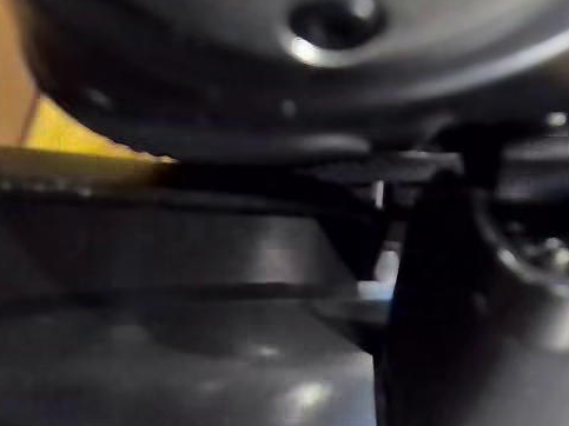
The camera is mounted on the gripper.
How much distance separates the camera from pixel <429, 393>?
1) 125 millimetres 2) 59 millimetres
2
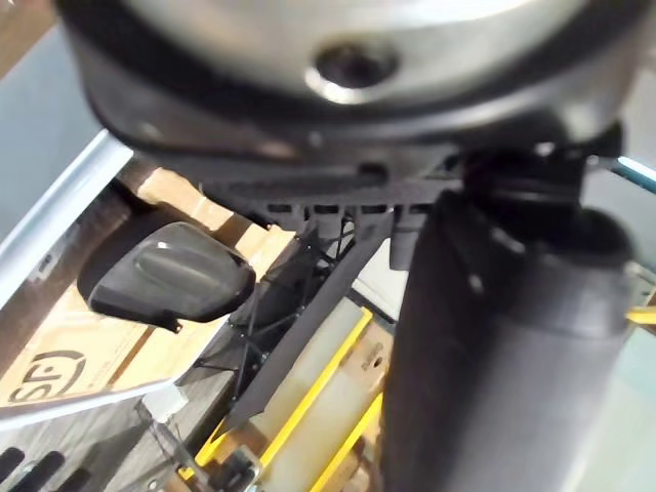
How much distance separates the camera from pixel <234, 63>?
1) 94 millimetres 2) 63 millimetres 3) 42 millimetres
3
